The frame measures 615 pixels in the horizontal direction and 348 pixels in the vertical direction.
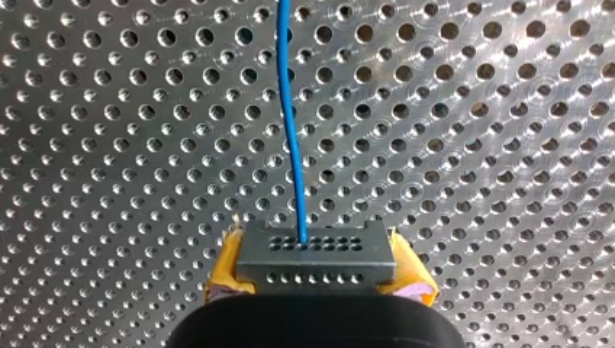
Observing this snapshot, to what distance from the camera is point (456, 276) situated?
0.29m

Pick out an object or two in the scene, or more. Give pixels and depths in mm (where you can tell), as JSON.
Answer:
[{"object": "blue cable", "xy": [290, 131]}, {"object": "grey connector", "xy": [315, 251], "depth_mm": 110}]

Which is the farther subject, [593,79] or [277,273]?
[593,79]

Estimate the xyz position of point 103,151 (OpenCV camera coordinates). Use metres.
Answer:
(-0.122, -0.021, 0.260)

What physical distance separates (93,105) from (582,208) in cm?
28.5

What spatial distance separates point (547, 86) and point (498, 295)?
0.14 meters

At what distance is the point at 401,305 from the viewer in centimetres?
8.1

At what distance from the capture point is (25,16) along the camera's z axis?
224mm

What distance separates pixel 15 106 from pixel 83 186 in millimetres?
58

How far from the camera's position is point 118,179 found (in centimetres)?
27.0

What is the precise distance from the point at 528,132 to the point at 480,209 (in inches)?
2.05

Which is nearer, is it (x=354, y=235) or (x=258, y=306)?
(x=258, y=306)

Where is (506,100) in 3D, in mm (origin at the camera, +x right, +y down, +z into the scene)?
(101, -44, 225)

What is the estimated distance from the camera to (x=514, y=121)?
0.23 m

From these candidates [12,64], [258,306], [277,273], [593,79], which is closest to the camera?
[258,306]

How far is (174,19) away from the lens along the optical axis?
21.9 cm

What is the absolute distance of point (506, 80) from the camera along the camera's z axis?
0.22 metres

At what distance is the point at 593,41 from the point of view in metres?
0.21
